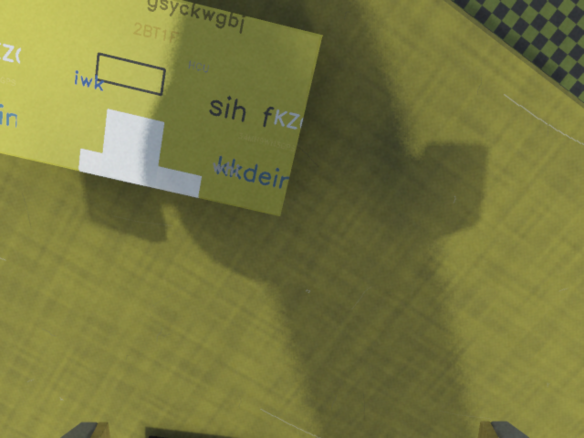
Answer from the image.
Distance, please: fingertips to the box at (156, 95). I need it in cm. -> That's about 10.7 centimeters.
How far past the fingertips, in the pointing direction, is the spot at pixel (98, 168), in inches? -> I'd say 2.1 inches.
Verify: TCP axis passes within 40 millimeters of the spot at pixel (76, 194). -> No
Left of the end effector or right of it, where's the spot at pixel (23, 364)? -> Left, that's it.
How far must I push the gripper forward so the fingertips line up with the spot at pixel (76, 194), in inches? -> 3.2 inches forward.
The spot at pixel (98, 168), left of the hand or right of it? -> Left, judging by the image.
